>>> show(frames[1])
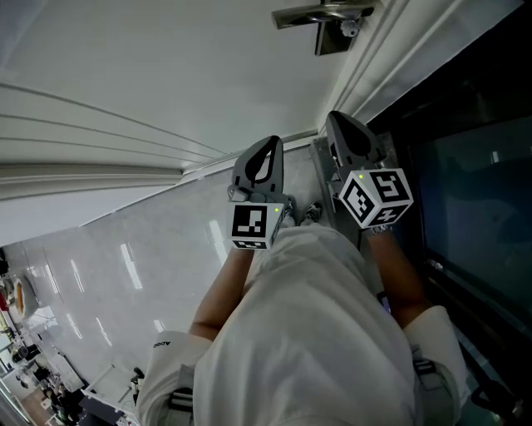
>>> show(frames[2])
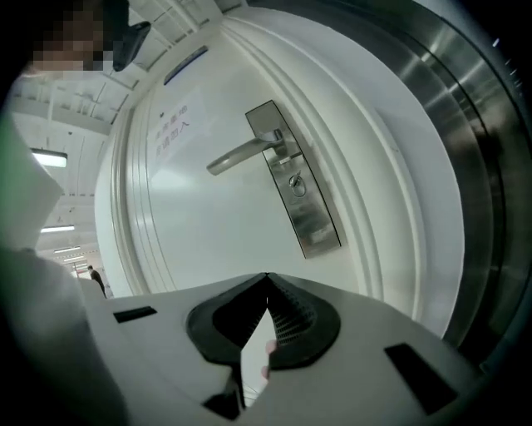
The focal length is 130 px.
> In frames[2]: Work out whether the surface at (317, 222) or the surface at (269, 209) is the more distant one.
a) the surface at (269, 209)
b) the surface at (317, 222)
a
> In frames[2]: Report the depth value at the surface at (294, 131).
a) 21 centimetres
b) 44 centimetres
a
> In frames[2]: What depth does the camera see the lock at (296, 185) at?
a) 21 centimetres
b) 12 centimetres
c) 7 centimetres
a
